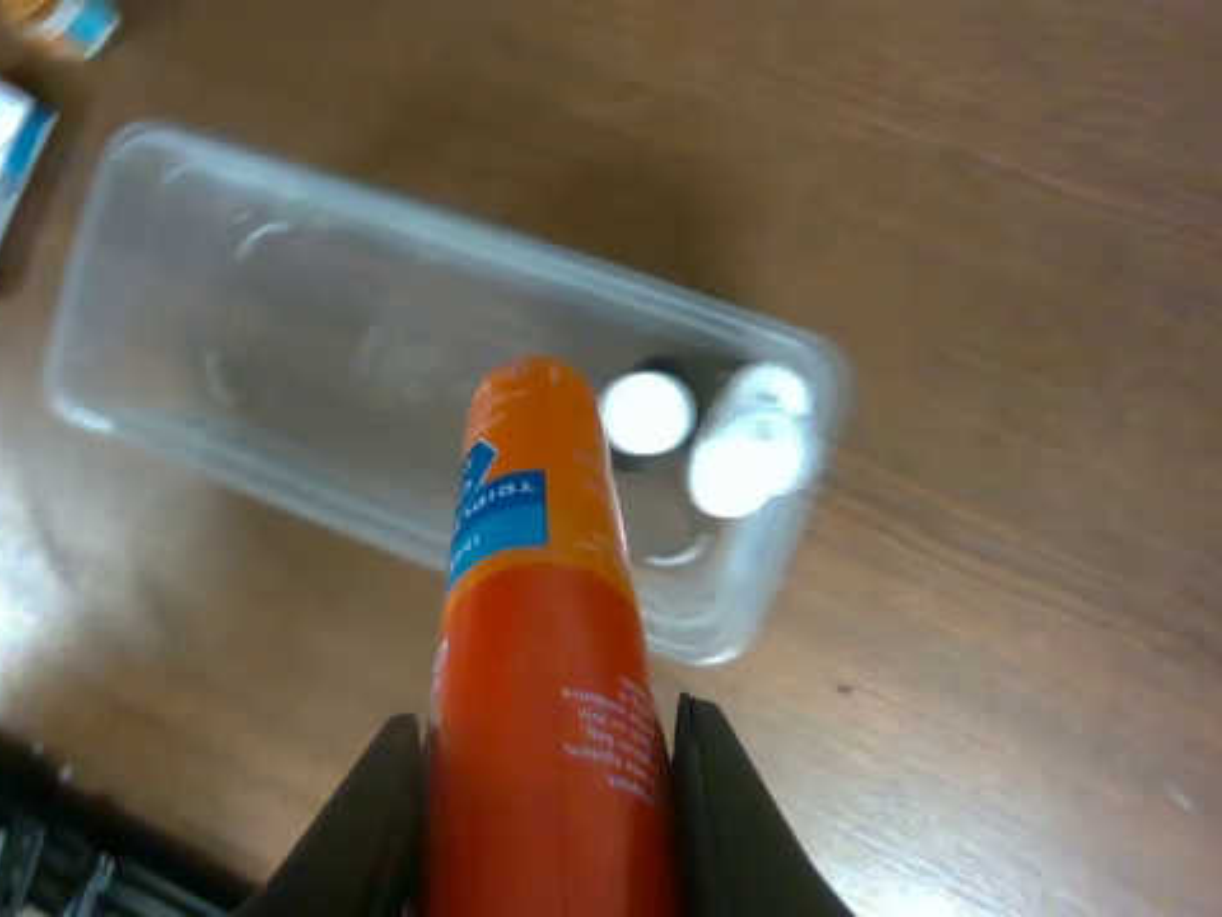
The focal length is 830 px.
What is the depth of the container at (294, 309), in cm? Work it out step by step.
True size ~ 17.7 cm
Edge pixels: (377, 544), (495, 226)
Apparent size = sqrt((495 - 377)**2 + (544 - 226)**2) = 339 px
Distance from the camera = focal length * true size / apparent size = 830 * 17.7 / 339 = 43.3 cm
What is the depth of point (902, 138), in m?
0.384
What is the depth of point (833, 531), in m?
0.398
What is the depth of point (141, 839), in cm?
48.0
